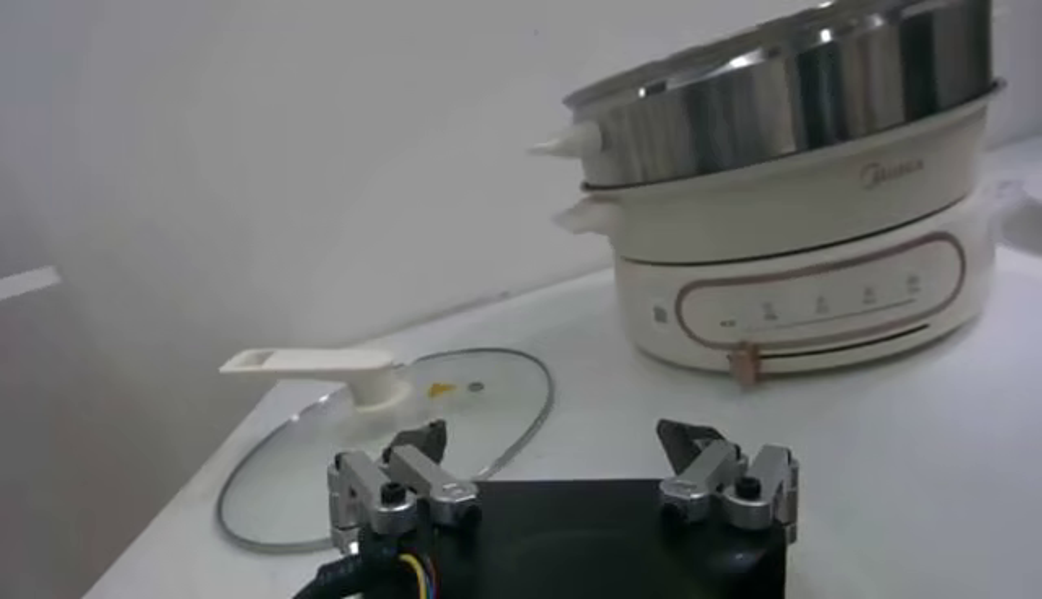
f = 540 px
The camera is 20.3 cm above the table.
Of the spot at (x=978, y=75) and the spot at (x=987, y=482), the spot at (x=978, y=75) is higher.
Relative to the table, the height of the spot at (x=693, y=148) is 16.7 cm.
